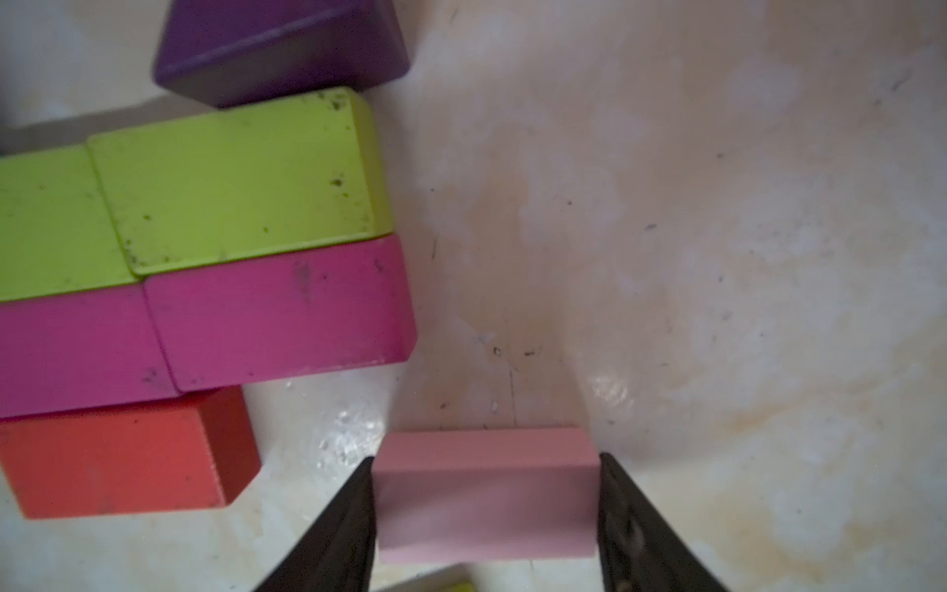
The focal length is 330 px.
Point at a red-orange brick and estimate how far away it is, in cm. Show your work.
Pixel: (128, 456)
Opposite edges: (121, 406), (137, 513)
Size in the image = √((137 - 121)² + (513 - 406)²) = 108 px
Real size ≈ 3.0 cm
Depth = focal length × real size / size in the image = 330 × 3.0 / 108 = 9.2 cm
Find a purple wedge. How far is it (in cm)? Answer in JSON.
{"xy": [281, 45], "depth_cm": 5.7}
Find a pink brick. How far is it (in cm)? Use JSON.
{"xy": [484, 507], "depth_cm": 8.6}
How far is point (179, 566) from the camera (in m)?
0.115
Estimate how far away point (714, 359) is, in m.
0.097
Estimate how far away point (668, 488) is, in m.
0.106
